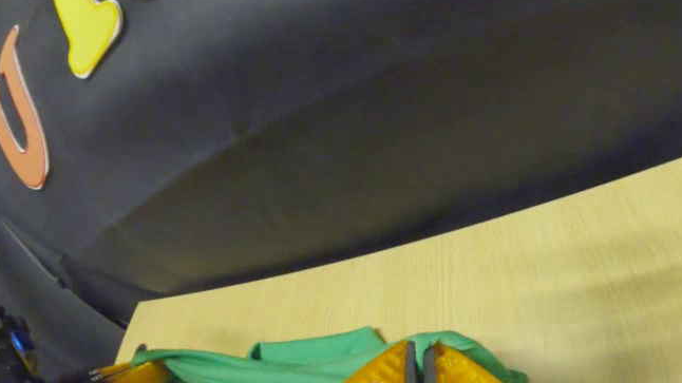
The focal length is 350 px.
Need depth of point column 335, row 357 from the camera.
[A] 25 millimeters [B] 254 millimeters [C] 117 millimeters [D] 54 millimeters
B

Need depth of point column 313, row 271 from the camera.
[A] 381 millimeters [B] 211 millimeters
A

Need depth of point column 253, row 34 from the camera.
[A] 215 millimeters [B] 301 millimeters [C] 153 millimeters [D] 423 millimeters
A

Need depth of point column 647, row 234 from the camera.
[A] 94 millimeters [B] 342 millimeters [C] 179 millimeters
C

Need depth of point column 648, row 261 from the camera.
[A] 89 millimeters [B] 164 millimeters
B

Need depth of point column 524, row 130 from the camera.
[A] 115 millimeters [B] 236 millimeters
B

